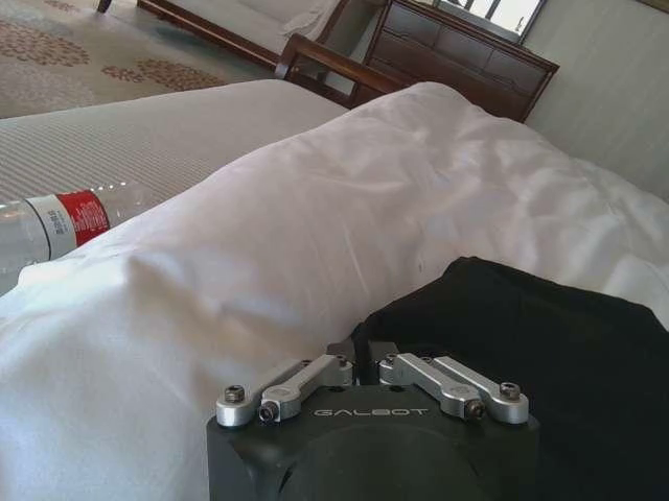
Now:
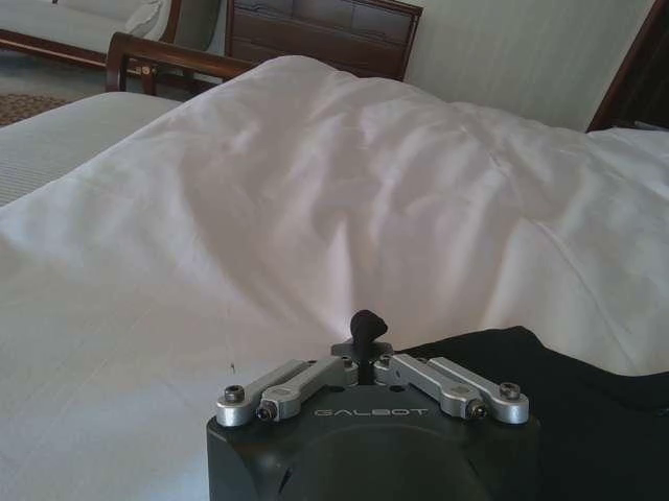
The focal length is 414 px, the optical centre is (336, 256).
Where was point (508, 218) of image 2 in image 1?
[619, 250]
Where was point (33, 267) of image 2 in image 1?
[335, 170]
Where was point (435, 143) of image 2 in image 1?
[560, 182]
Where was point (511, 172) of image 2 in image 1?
[625, 222]
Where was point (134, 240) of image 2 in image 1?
[378, 175]
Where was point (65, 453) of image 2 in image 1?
[377, 258]
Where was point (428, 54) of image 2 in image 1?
[550, 110]
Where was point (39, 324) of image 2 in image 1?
[351, 197]
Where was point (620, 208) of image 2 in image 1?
out of view
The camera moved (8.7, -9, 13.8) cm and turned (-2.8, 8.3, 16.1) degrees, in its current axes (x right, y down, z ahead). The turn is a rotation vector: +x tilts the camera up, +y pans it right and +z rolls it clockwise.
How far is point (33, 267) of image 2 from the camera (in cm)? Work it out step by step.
Match in image 1: (335, 170)
Lens distortion: small
Corrected for the turn = (335, 170) rotated by (2.8, -8.3, -16.1) degrees = (248, 160)
Disparity in x = 248 - 33 = 215 px
Pixels from centre = 248 - 336 = -88 px
Depth = (focal length · move right - pixels from centre · move ahead) / disparity = (414 · 8.7 - (-88) · 13.8) / 215 = (3601.8 - (-1214.4)) / 215 = 4816.2 / 215 = 22.4 cm
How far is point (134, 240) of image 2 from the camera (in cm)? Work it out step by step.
Match in image 1: (378, 175)
Lens distortion: small
Corrected for the turn = (378, 175) rotated by (2.8, -8.3, -16.1) degrees = (292, 154)
Disparity in x = 292 - 134 = 158 px
Pixels from centre = 292 - 336 = -44 px
Depth = (focal length · move right - pixels from centre · move ahead) / disparity = (414 · 8.7 - (-44) · 13.8) / 158 = (3601.8 - (-607.2)) / 158 = 4209 / 158 = 26.6 cm
